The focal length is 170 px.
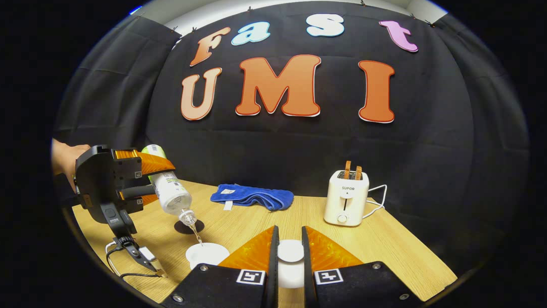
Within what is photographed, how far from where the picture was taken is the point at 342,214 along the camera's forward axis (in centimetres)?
39.8

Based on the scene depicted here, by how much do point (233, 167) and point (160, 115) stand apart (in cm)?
68.9

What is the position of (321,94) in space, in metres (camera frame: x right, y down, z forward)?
(0.180, -0.261, 0.556)

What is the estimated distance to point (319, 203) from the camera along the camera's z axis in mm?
610

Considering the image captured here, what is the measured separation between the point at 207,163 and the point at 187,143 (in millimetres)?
187

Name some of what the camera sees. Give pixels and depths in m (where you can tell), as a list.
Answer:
- white round teacup lid (290,251)
- light wooden table (382,243): 0.280 m

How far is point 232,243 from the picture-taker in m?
0.34

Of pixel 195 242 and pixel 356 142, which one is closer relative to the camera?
pixel 195 242

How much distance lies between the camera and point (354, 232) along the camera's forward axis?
36.5 cm

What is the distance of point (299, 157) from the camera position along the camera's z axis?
0.64m

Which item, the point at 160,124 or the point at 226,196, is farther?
the point at 160,124

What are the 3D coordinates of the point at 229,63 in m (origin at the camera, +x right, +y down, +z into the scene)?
(-0.234, -0.515, 0.671)

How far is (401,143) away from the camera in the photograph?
1.533 feet

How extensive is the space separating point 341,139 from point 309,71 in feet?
1.10

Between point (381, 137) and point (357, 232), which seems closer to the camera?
point (357, 232)

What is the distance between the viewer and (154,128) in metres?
0.88

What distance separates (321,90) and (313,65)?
134 millimetres

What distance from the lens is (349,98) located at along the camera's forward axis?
0.52m
